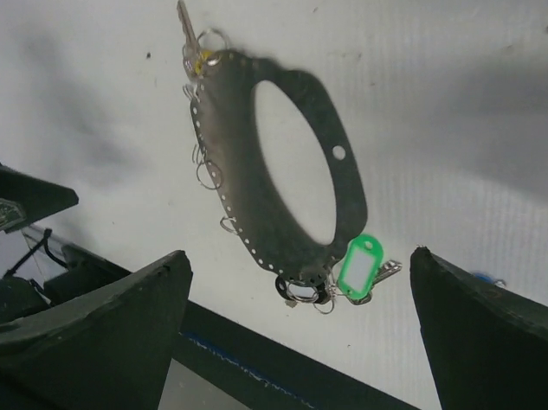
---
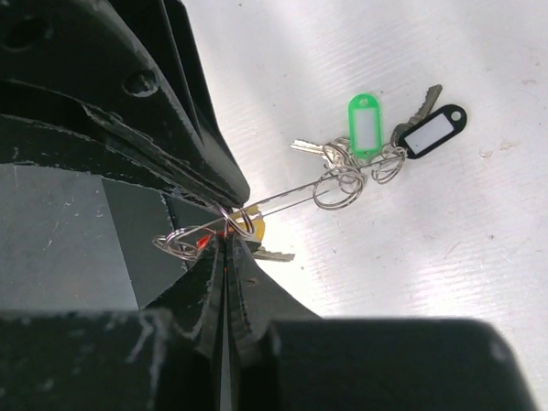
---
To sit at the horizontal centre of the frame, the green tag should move left.
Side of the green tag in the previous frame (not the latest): right.
